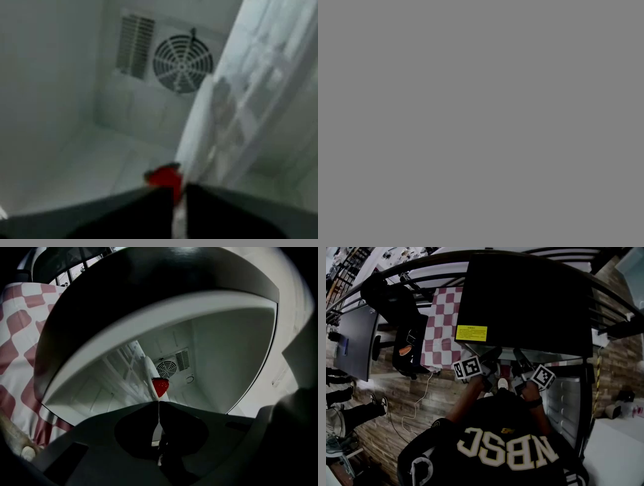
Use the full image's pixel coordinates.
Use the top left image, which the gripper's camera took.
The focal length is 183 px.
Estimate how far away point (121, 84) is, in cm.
27.7
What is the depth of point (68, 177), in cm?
23.1
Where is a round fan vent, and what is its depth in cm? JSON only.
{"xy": [183, 60], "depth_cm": 23.9}
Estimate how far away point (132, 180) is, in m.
0.26
